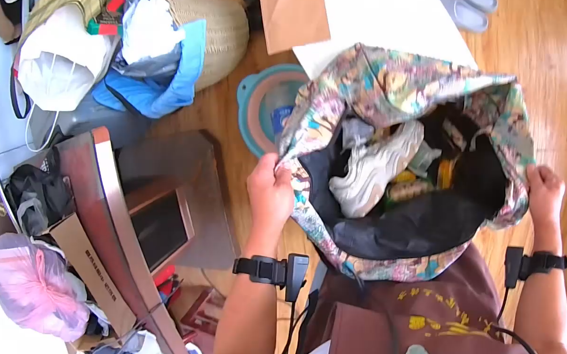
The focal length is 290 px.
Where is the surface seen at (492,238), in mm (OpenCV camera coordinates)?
(841, 254, 939)

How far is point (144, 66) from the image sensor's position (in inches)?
25.85

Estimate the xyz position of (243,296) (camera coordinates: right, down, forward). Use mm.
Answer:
(-59, 154, 356)

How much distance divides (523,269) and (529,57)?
0.91 m

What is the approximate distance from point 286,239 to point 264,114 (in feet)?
1.80

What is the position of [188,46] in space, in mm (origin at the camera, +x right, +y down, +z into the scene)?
(-262, -333, 672)

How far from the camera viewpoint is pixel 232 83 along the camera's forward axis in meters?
1.13

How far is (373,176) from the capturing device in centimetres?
57.9

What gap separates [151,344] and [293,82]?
0.96m

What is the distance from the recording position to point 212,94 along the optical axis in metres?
1.16

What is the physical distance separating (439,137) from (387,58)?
0.27 metres

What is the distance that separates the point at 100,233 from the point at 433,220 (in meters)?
0.75

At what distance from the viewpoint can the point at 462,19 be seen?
29.19 inches

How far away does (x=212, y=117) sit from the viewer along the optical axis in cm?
119.8

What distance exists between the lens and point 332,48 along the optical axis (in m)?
0.66

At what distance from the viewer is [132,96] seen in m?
0.82

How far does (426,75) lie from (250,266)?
1.426 ft

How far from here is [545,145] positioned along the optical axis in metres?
0.77
